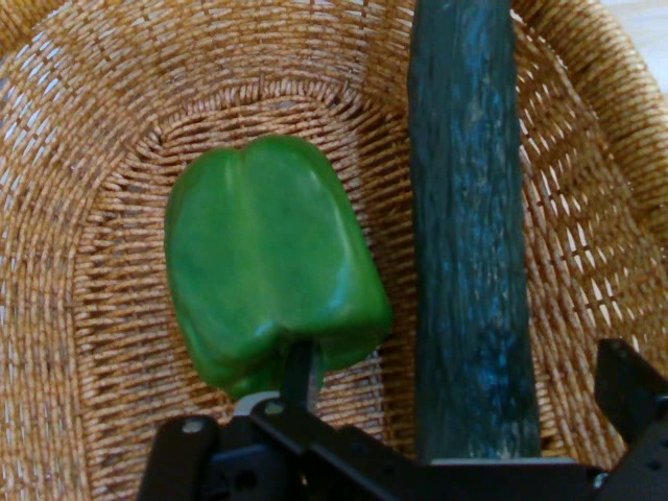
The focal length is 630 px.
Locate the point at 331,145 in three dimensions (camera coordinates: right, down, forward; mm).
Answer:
(-1, -45, 272)

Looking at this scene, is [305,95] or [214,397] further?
[305,95]

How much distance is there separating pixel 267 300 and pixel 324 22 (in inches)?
5.45

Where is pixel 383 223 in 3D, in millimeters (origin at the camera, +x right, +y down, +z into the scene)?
(21, -11, 263)

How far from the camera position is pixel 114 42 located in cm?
25.8

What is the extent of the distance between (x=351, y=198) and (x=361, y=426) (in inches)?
3.64

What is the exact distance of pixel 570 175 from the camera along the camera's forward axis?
23.3cm

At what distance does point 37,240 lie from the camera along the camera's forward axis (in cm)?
25.6

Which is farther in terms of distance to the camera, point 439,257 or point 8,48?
point 8,48

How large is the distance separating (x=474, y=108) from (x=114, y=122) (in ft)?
0.512

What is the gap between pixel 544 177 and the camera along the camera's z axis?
0.809 feet

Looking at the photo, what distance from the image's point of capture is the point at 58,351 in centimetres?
24.6

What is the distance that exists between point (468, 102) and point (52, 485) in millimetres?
197

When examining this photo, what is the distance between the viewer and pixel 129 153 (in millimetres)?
274

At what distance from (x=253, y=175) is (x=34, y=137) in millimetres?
106

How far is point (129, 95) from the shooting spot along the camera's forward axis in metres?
0.270

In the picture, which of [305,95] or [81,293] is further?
[305,95]

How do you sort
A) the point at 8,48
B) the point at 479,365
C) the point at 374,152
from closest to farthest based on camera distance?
the point at 479,365
the point at 8,48
the point at 374,152

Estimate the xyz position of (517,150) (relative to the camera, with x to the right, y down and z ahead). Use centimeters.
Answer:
(5.8, -3.2, 20.3)

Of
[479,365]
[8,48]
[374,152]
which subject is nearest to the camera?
[479,365]

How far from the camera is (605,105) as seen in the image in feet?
0.686

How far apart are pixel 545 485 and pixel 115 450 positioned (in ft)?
0.597

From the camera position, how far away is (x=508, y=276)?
19.6 cm
